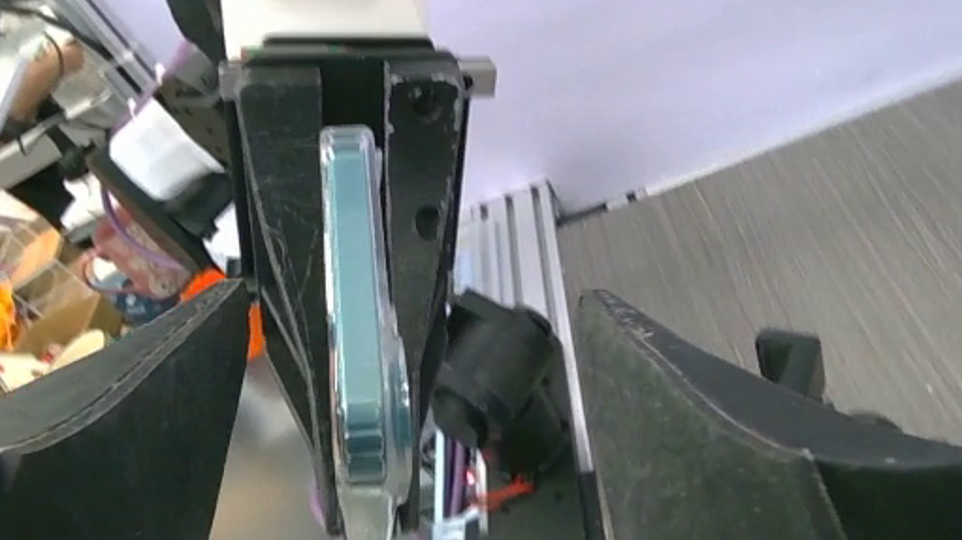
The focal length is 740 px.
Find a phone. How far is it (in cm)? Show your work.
Pixel: (360, 369)
Opposite edges: (330, 348), (402, 343)
Size in pixels = √((402 - 330)² + (348 - 343)²) = 72 px
True size ≈ 1.3 cm
Depth = focal length × true size / size in pixels = 740 × 1.3 / 72 = 13.4 cm
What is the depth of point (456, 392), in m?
0.455
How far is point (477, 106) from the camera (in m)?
0.734
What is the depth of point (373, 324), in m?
0.129
